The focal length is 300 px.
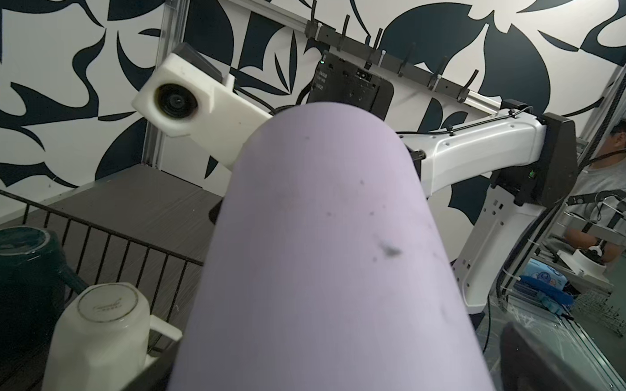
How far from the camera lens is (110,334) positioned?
31.0 centimetres

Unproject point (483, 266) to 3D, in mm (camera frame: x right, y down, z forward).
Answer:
(253, 98, 419)

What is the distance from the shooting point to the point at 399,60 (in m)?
0.650

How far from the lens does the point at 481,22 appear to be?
0.601 m

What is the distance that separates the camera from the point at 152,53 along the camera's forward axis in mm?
758

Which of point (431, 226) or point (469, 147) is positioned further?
point (469, 147)

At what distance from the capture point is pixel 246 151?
0.368 feet

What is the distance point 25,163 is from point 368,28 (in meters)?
0.704

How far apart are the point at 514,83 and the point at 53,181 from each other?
39.26 inches

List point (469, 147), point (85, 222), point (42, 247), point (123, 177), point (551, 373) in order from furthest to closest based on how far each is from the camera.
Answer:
point (123, 177), point (85, 222), point (42, 247), point (469, 147), point (551, 373)

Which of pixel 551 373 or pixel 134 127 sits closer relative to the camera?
pixel 551 373

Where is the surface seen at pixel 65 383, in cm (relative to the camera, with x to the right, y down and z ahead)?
(-21.6, 15.5, 31.5)

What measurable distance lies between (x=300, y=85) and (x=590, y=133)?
70.7 centimetres

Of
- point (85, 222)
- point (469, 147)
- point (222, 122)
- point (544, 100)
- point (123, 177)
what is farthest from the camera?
point (123, 177)

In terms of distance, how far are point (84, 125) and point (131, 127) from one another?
0.420 ft

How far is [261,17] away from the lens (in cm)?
71.2

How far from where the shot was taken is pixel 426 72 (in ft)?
2.102

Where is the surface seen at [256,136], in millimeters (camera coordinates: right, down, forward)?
(-20, -21, 116)

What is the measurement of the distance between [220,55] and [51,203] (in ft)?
1.470

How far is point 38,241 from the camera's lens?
0.364 m

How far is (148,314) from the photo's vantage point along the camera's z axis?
348 millimetres

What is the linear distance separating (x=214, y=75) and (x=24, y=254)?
30.1 cm

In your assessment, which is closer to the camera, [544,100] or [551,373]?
[551,373]
